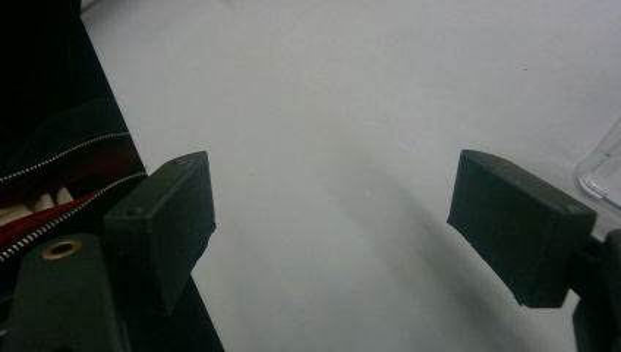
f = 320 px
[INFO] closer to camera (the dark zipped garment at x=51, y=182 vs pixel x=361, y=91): pixel x=361, y=91
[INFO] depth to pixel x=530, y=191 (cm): 7.0
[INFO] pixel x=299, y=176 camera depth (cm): 16.6
